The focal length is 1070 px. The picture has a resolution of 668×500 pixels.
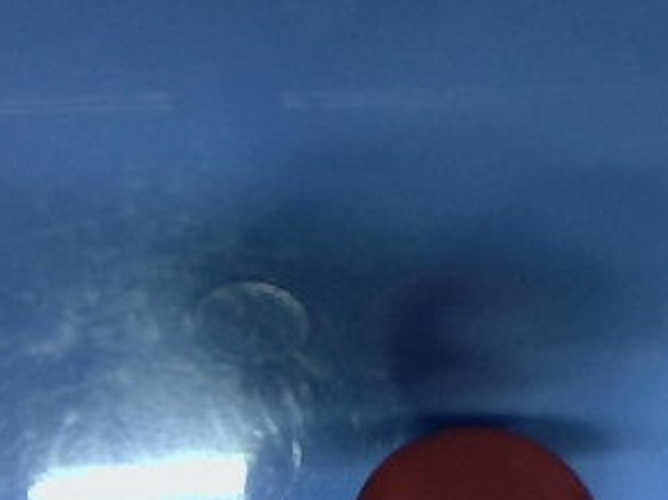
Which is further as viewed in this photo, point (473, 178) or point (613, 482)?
point (613, 482)

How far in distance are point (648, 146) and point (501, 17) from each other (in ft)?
0.087

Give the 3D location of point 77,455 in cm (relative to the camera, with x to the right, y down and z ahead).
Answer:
(-3.9, 3.2, 17.4)

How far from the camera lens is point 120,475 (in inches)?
6.97

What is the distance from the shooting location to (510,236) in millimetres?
138

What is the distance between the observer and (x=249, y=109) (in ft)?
0.417

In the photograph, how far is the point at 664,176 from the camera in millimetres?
130

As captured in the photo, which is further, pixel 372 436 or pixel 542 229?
pixel 372 436

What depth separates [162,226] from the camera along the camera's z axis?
0.460ft

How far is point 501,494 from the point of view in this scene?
0.489 feet

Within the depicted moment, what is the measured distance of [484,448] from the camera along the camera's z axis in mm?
154

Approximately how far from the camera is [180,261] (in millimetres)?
144

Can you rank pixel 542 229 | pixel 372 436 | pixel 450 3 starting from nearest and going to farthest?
pixel 450 3, pixel 542 229, pixel 372 436

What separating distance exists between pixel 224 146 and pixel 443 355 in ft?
0.153

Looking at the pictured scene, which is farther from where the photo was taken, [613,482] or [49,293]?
[613,482]

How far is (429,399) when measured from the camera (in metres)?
0.161

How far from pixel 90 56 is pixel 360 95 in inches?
1.20

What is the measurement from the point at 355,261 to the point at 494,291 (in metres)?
0.020

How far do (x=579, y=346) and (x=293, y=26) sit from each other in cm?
6.5

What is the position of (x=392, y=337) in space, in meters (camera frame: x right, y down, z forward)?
(0.008, 0.012, 0.152)

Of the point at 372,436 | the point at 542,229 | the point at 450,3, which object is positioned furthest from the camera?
the point at 372,436

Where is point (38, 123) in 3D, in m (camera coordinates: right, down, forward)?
(-0.035, -0.015, 0.130)

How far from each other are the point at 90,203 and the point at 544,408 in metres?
0.073
